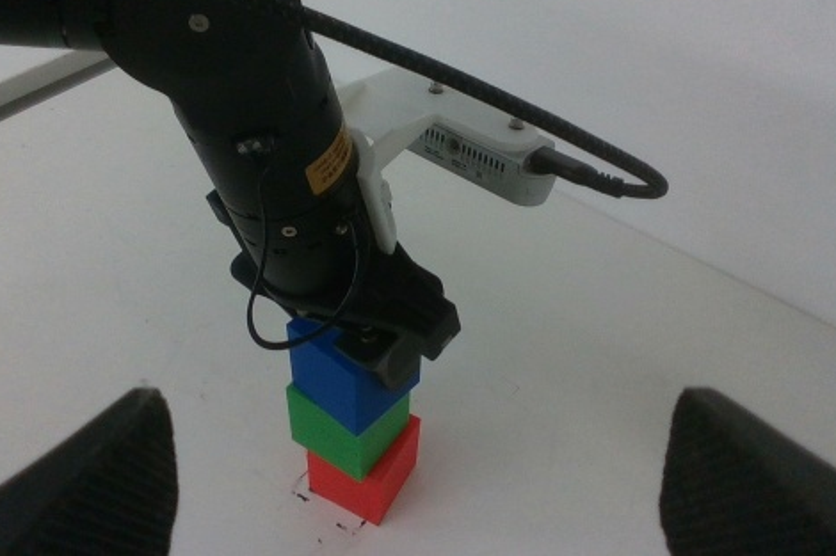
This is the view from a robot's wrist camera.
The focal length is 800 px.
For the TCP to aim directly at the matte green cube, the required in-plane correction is 22 millimeters to the left and 188 millimeters down.
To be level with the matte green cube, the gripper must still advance 264 millimeters.
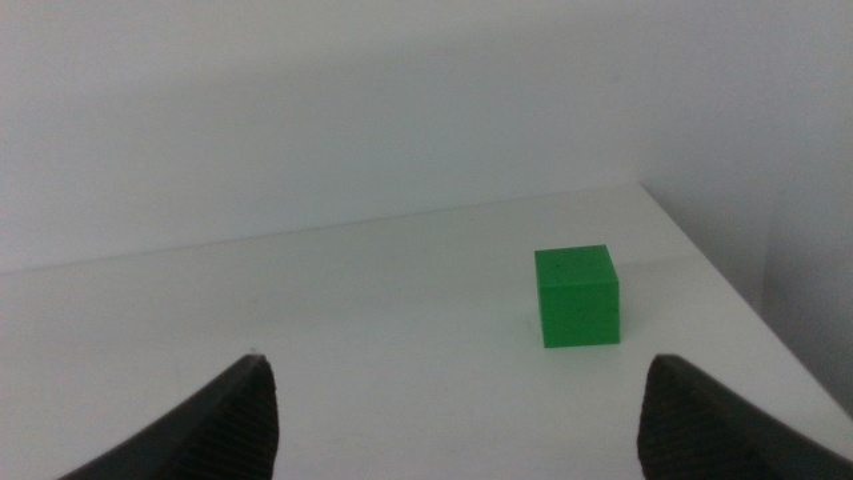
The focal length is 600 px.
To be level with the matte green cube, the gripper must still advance 263 millimeters.
